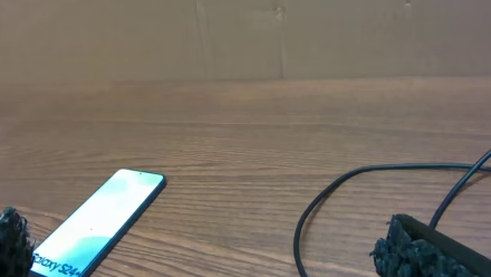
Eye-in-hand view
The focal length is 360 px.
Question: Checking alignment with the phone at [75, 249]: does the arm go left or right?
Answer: Left.

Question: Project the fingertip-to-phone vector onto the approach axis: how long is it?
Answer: About 18.4 cm.

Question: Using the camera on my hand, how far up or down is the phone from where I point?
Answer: 20.7 cm down.

